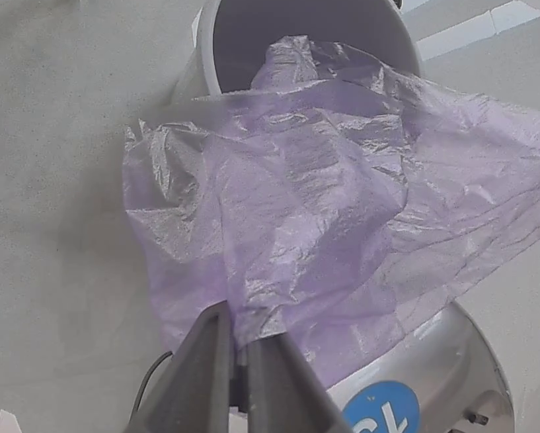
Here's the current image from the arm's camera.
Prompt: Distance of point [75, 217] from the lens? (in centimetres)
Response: 38.0 centimetres

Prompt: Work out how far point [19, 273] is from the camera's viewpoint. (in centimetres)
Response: 35.3 centimetres

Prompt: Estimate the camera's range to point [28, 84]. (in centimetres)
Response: 33.4 centimetres

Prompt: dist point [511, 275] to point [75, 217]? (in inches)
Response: 38.4 inches

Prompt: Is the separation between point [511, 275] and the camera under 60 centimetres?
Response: no

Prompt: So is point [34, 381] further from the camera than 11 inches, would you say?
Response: yes

